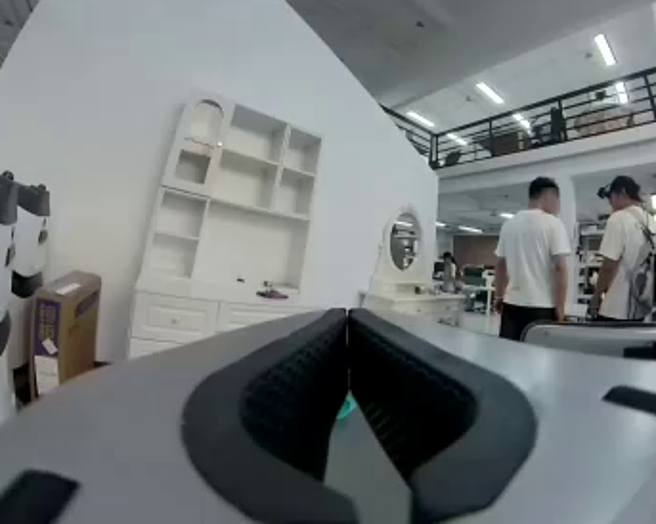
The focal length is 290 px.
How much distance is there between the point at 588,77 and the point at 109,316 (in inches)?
322.52

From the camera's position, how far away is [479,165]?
14.139 feet

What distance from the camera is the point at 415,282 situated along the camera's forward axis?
2.807 m

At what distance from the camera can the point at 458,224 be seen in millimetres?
6642

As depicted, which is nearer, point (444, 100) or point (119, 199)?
point (119, 199)

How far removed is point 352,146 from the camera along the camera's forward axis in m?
2.338

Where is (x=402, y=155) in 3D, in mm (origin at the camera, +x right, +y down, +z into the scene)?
(748, -1031, 2671)

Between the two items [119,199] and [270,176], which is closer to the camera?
[119,199]

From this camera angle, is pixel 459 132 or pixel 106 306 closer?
pixel 106 306

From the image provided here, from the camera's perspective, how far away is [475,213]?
6.071 m

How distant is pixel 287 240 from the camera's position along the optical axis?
2154 millimetres

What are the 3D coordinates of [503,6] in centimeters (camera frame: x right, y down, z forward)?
(326.3, -440.3, 330.1)

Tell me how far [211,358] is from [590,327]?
0.176m

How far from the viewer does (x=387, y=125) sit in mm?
2540

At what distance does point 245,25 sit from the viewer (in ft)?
5.577

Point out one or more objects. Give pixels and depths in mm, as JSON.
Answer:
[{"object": "table", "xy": [213, 305], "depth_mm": 1376}]

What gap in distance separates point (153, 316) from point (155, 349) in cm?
15.3

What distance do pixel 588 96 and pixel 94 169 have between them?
5881mm
